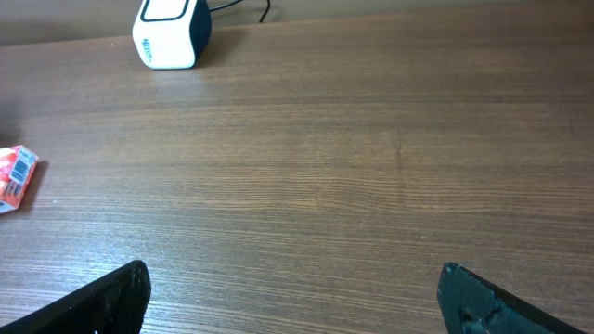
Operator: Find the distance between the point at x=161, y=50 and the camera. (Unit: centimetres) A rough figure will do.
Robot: Estimated at 43cm.
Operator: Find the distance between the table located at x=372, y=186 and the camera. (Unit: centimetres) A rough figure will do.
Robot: Estimated at 27cm.
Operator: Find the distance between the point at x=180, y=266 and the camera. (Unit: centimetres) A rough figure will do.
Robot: Estimated at 24cm.
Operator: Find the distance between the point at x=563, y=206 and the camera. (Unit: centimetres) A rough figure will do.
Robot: Estimated at 24cm.
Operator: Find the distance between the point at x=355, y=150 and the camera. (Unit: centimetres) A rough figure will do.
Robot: Estimated at 30cm.
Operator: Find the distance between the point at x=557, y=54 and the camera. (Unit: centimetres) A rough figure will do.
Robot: Estimated at 37cm.
